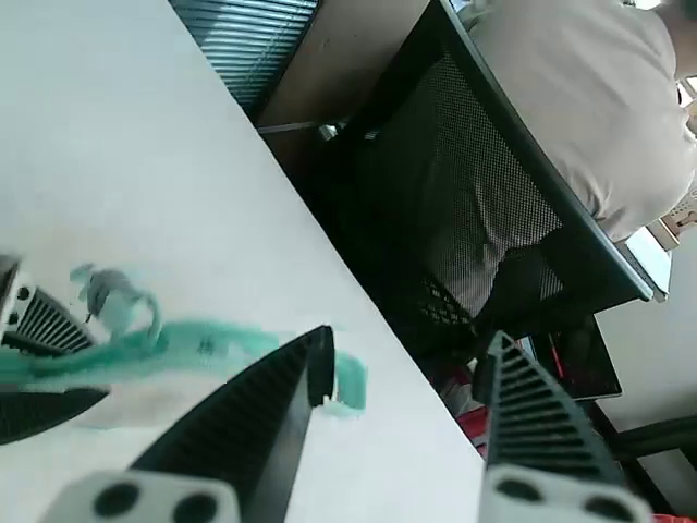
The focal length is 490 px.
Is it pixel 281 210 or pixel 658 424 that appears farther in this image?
pixel 658 424

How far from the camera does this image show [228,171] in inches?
20.93

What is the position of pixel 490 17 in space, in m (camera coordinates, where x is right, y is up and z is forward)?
(0.189, 0.352, 0.713)

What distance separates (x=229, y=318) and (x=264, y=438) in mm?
374

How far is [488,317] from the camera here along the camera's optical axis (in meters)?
0.751

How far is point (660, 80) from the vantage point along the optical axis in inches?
26.61

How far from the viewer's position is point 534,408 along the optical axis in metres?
0.098

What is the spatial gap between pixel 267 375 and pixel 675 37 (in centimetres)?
84.4

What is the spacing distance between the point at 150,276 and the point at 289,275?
14.4 cm

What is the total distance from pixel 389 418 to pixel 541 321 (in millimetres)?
284

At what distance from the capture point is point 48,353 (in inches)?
8.79

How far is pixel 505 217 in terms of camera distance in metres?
0.666

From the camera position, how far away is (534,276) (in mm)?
674

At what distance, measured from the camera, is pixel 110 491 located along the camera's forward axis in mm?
73

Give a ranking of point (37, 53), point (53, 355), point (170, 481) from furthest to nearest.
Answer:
point (37, 53)
point (53, 355)
point (170, 481)

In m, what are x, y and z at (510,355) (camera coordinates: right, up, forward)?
(0.036, -0.022, 0.118)

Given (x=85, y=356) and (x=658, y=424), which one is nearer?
(x=85, y=356)

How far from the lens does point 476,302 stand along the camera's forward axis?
2.483 feet

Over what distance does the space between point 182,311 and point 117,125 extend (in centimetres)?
19.1

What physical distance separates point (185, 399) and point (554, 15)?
67.3cm

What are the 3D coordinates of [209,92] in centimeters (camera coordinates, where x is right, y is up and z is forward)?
(-17.4, 19.6, 56.9)

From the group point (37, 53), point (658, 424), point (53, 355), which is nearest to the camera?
point (53, 355)

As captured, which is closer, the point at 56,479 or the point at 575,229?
the point at 56,479
